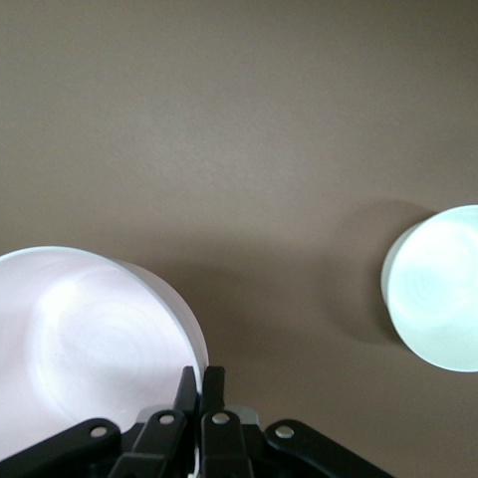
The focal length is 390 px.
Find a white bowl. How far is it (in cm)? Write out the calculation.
Position in the image: (461, 274)
Edges: (462, 206), (462, 370)
Size in the image = 370 - 206 = 164 px
Actual size ≈ 12.3 cm
Depth = focal length × actual size / size in the image = 390 × 12.3 / 164 = 29.2 cm
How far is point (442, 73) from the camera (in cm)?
29.2
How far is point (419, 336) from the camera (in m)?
0.30
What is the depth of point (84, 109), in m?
0.30
